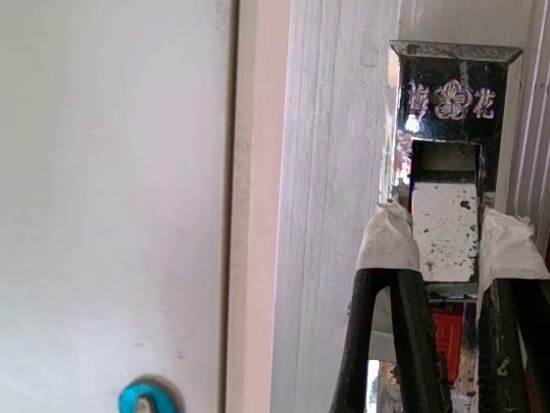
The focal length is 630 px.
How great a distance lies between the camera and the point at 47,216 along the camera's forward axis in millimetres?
449

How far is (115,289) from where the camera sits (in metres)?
0.446

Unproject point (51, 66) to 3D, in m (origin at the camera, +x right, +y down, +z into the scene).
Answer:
(-0.132, -0.084, 0.422)

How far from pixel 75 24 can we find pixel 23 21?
3.5cm

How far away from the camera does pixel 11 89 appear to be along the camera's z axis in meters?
0.435

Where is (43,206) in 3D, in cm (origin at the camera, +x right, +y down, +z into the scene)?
(-14.8, 0.1, 44.8)

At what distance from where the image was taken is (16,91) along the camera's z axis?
1.423ft

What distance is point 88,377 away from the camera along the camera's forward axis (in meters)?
0.470

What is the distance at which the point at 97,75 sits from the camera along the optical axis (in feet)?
1.355

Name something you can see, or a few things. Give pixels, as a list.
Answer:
- latch (446, 220)

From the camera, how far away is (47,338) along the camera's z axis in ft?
1.553

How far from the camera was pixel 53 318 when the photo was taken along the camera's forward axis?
467 millimetres

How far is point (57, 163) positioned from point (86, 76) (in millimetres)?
61
